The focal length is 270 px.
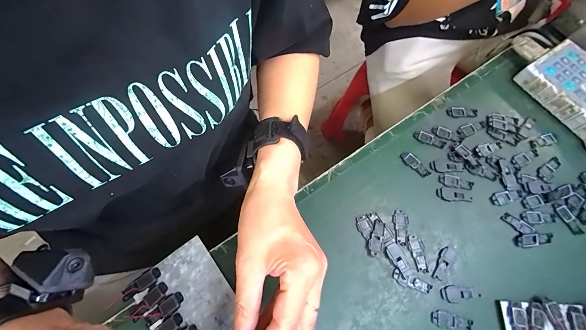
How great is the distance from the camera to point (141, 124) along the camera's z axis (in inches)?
7.83

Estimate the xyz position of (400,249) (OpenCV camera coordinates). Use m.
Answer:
(0.118, 0.093, 0.302)

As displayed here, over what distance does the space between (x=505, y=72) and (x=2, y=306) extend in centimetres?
60.5

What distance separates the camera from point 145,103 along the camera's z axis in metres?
0.193

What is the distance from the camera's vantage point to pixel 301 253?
0.201m

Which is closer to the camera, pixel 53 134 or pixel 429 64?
pixel 53 134

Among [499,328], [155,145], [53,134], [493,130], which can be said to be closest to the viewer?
[53,134]

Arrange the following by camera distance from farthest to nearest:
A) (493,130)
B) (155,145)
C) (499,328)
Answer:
(493,130) → (499,328) → (155,145)

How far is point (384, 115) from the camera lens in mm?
664

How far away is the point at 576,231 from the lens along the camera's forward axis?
31.6 cm

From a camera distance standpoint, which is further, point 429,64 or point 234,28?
point 429,64

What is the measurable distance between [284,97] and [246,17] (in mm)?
99

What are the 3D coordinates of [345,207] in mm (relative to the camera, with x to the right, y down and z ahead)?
(62, 49, 320)

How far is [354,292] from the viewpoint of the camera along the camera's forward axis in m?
0.288

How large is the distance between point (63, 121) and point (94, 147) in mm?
24

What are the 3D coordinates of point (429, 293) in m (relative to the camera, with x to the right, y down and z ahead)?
(0.143, 0.135, 0.289)

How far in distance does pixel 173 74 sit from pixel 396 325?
306mm

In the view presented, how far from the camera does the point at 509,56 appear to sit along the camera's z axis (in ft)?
1.323

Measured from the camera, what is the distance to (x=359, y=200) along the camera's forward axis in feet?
1.058

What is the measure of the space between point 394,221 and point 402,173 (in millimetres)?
62

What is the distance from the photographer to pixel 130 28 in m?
0.166

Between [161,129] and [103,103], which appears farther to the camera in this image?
[161,129]

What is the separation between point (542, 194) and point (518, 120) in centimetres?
10.3
